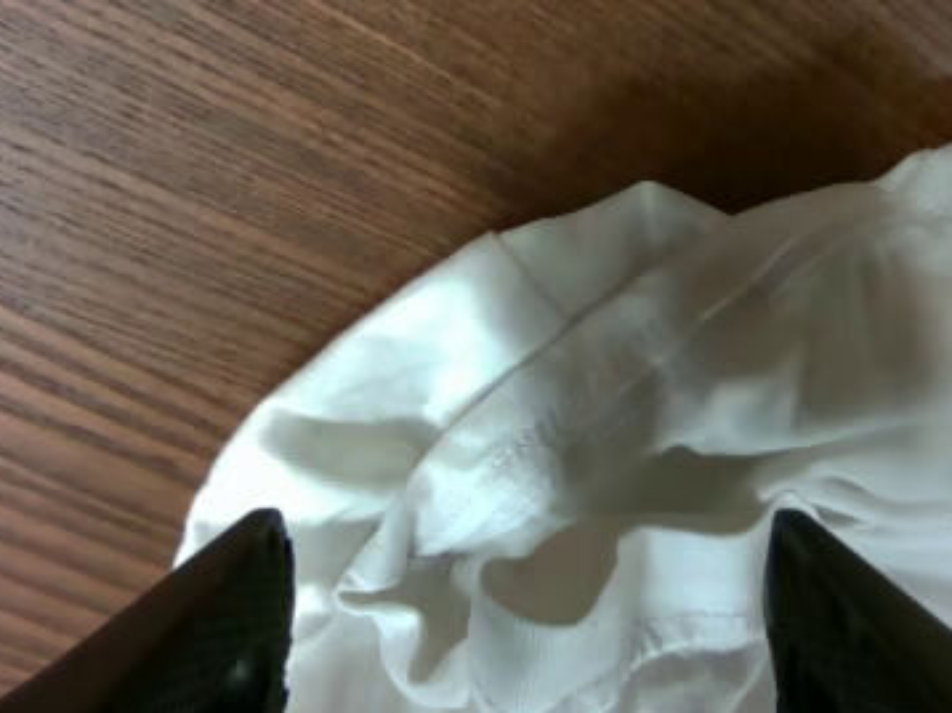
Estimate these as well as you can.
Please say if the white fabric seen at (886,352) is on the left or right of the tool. Right.
